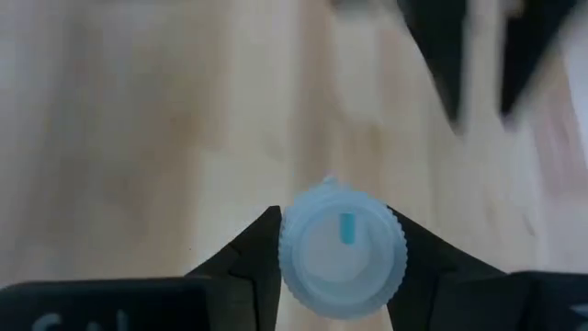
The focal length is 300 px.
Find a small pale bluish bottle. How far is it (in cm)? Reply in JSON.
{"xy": [342, 248], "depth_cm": 7.6}
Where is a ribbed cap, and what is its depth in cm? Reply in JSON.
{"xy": [299, 275], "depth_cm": 7.5}
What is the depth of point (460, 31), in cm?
15.2
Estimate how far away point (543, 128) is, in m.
0.261
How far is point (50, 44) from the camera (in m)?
0.326
